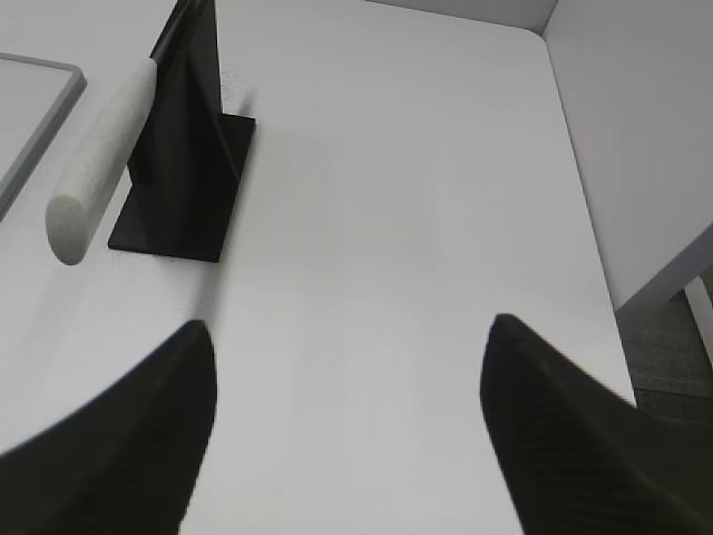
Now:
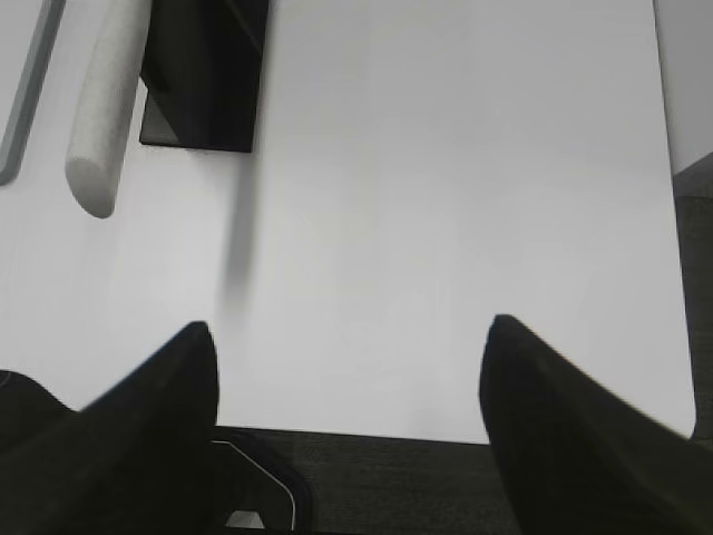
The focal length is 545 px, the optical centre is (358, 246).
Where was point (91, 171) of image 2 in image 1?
[73, 210]
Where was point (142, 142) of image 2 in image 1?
[110, 245]
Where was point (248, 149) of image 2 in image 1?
[216, 259]
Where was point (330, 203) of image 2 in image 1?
[293, 313]
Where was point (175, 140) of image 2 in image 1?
[144, 246]
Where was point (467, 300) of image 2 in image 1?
[430, 417]
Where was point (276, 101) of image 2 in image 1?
[248, 221]
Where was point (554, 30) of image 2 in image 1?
[497, 185]
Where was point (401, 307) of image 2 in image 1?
[362, 421]
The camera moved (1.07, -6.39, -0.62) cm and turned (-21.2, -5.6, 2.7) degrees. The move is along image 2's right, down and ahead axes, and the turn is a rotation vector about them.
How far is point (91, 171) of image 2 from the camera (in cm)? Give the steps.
Same point in image 1: (73, 210)
Lens distortion: small
With the camera's turn undone = (73, 210) rotated by (21.2, 5.6, -2.7) degrees = (109, 13)
Shift in y = 13 - 171 = -158 px
Pixels from centre = 13 - 246 = -233 px
Depth = (focal length × move down - pixels from centre × move ahead) / shift = (545 × (-6.39) - (-233) × (-0.62)) / (-158) = (-3482.55 - 144.46) / (-158) = -3627.01 / (-158) = 23.0 cm
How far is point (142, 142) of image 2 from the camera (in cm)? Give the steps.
Same point in image 1: (110, 245)
Lens distortion: small
With the camera's turn undone = (110, 245) rotated by (21.2, 5.6, -2.7) degrees = (153, 49)
Shift in y = 49 - 142 = -93 px
Pixels from centre = 49 - 246 = -197 px
Depth = (focal length × move down - pixels from centre × move ahead) / shift = (545 × (-6.39) - (-197) × (-0.62)) / (-93) = (-3482.55 - 122.14) / (-93) = -3604.69 / (-93) = 38.8 cm
